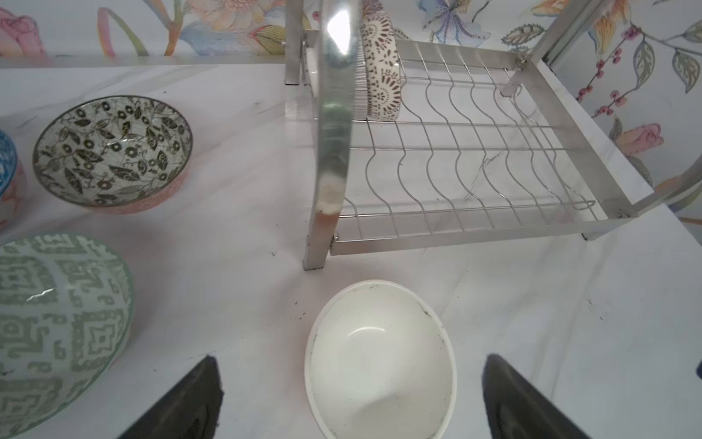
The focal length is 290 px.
Depth of point (434,187) from the viewer?
It's about 38.0 centimeters away.

What's farther from the viewpoint: point (84,156) or point (525,69)?
It would be point (525,69).

Can you measure point (434,187) to point (647,326)?
approx 29.8 centimeters

What is the depth value of point (334,397)?
Point (334,397) sits about 25.6 centimeters away.

